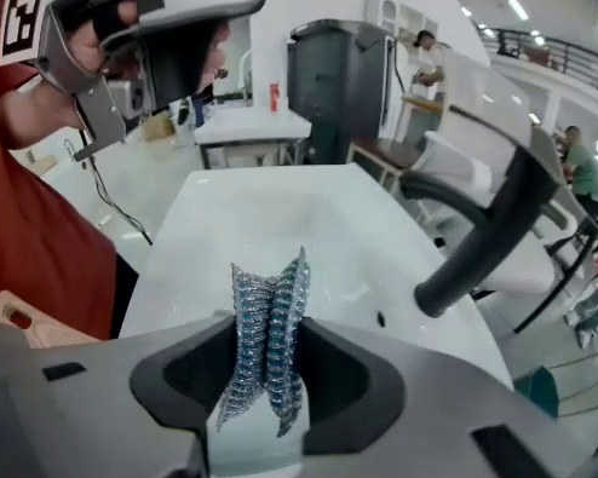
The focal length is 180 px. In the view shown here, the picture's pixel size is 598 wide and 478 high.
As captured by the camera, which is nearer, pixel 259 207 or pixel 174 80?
pixel 174 80

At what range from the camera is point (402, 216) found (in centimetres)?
29.6

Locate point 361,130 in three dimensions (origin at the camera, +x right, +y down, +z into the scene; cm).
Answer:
(37.5, -62.2, 95.3)

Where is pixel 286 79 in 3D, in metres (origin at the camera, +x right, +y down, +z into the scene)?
(-0.053, -1.054, 0.970)

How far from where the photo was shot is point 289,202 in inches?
14.11

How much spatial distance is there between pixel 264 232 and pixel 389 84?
1.151m

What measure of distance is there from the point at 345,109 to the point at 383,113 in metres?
0.272

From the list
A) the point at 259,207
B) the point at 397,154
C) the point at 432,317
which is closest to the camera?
the point at 432,317

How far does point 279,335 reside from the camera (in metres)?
0.085

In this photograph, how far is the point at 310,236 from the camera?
0.381 metres

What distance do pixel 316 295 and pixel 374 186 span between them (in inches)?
9.57

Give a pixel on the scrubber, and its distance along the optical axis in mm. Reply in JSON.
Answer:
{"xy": [269, 334], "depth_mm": 87}

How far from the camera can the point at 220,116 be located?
872mm

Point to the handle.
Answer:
(24, 317)

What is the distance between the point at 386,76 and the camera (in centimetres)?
78.3

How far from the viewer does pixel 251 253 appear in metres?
0.343

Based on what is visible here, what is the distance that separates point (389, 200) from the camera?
328 mm

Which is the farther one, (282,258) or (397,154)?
(397,154)

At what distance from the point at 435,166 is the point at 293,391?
2.445 ft
